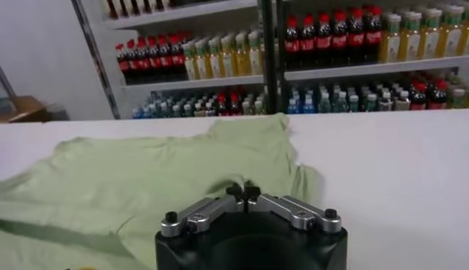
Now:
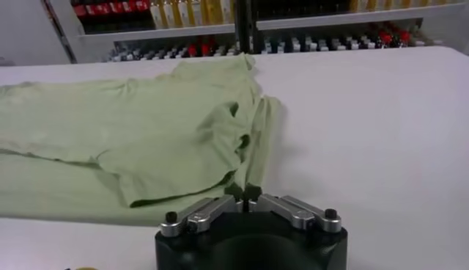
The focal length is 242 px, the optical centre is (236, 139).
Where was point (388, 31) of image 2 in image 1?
[421, 79]
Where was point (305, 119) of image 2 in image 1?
[344, 193]
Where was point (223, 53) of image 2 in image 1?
[251, 101]
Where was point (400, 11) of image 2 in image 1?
[433, 60]
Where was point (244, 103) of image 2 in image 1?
[279, 171]
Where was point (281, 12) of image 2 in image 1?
[309, 63]
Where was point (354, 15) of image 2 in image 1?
[383, 65]
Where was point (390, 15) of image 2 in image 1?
[422, 64]
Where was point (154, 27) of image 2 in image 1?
[187, 78]
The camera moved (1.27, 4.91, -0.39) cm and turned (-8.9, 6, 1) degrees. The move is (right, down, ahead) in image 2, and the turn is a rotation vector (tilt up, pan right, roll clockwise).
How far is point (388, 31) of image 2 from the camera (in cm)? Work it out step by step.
In image 1: (421, 79)
Lens distortion: small
Corrected for the turn = (421, 79) rotated by (8.9, -6, -1) degrees = (390, 40)
Shift in y = 40 - 31 = 9 px, too small to triangulate
Depth by eye ≈ 126.5 cm
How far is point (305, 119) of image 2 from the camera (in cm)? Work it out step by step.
In image 1: (344, 193)
Lens distortion: small
Corrected for the turn = (344, 193) rotated by (8.9, -6, -1) degrees = (313, 152)
Shift in y = 152 - 119 = 33 px
Pixels from centre = 152 - 139 = 13 px
Depth = (focal length × move down - pixels from centre × move ahead) / shift = (242 × 4.91 - 13 × (-0.39)) / 33 = (1188.22 - (-5.07)) / 33 = 1193.29 / 33 = 36.2 cm
